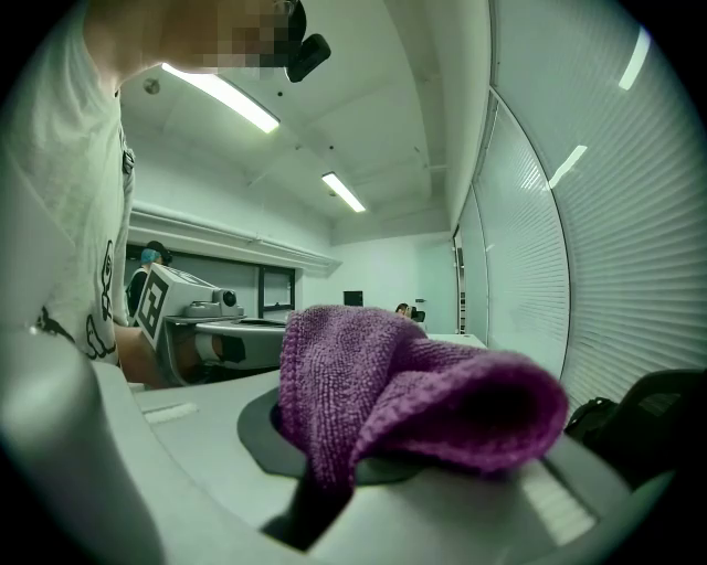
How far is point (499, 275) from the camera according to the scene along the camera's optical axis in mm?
1113

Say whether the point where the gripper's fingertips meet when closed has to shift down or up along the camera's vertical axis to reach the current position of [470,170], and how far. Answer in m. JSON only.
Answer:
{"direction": "up", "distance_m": 1.169}

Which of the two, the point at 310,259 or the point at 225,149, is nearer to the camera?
the point at 225,149

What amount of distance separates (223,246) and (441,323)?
171.77 inches

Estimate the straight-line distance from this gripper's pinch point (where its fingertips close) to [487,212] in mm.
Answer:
1806

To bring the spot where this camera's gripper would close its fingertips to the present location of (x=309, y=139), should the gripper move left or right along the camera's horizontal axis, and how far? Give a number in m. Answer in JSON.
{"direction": "left", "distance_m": 0.557}

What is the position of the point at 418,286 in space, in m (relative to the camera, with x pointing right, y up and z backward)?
(1.489, -0.226, -3.527)

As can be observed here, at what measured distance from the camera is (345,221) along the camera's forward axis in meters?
4.45

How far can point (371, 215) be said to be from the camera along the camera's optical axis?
13.505 feet

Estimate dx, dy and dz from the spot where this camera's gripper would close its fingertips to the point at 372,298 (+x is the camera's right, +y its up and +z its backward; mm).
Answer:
(539, -487, -3862)

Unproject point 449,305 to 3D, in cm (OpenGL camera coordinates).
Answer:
(208.9, -61.7, -321.4)

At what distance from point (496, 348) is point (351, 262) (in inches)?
140.09

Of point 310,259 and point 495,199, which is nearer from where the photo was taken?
point 495,199

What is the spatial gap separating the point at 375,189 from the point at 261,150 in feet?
7.52

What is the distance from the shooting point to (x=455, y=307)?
314.8cm

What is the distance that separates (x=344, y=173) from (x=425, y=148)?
1445 millimetres

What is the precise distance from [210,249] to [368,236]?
3.35 m

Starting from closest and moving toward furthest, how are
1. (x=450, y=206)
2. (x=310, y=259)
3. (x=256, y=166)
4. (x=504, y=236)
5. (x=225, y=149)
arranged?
(x=504, y=236)
(x=225, y=149)
(x=256, y=166)
(x=450, y=206)
(x=310, y=259)

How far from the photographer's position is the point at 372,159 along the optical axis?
8.043 feet

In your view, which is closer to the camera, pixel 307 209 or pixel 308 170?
pixel 308 170

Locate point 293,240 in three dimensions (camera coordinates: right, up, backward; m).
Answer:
(-1.227, 0.774, -3.415)

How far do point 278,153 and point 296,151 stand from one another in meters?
0.31

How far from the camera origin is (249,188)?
8.101ft

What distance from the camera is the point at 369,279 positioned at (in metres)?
4.04

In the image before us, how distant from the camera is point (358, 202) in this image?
113.13 inches

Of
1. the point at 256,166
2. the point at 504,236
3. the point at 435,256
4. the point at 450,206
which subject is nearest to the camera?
the point at 504,236

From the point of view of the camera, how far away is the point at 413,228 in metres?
3.65
